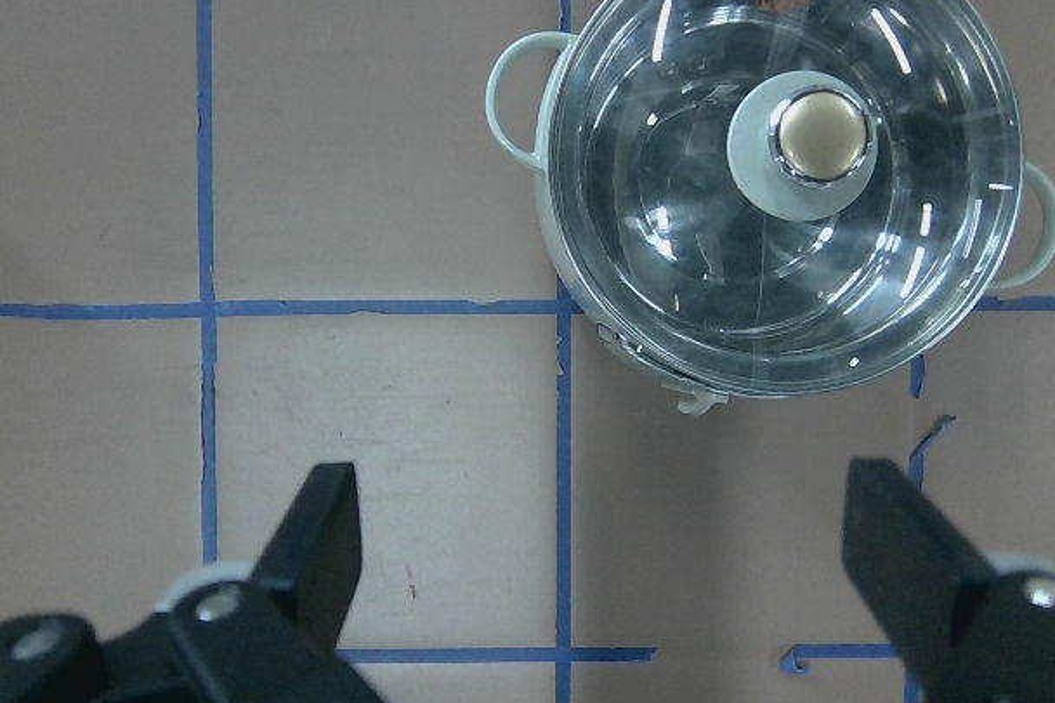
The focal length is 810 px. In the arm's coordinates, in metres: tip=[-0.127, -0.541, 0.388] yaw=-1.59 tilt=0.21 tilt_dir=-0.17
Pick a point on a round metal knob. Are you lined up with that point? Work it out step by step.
Round metal knob: at (823, 125)
Where the gripper would land: (556, 345)
Error right in the image ≈ 0.111 m
Error up in the image ≈ 0.106 m
Image right, in the arm's axes = (cos(yaw), sin(yaw)) = (cos(-1.59), sin(-1.59)) = (-0.019, -1.000)
Image up, in the arm's axes = (-sin(yaw), cos(yaw)) = (1.000, -0.019)
Move = error right × image right + error up × image up = 0.111 × (-0.019, -1.000) + 0.106 × (1.000, -0.019) = (0.104, -0.113) m
Goal = tip + move = (-0.127, -0.541) + (0.104, -0.113) = (-0.023, -0.654) m
Length of the move = √(0.104² + (-0.113)²) = 0.154 m
Lined up (within 0.02 m)? 0.154 ≥ 0.02, so no
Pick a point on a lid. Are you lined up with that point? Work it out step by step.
Lid: at (783, 150)
Where the gripper would land: (556, 345)
Error right in the image ≈ 0.094 m
Error up in the image ≈ 0.096 m
Image right, in the arm's axes = (cos(yaw), sin(yaw)) = (cos(-1.59), sin(-1.59)) = (-0.019, -1.000)
Image up, in the arm's axes = (-sin(yaw), cos(yaw)) = (1.000, -0.019)
Move = error right × image right + error up × image up = 0.094 × (-0.019, -1.000) + 0.096 × (1.000, -0.019) = (0.094, -0.096) m
Goal = tip + move = (-0.127, -0.541) + (0.094, -0.096) = (-0.033, -0.637) m
Length of the move = √(0.094² + (-0.096)²) = 0.134 m
Lined up (within 0.02 m)? 0.134 ≥ 0.02, so no
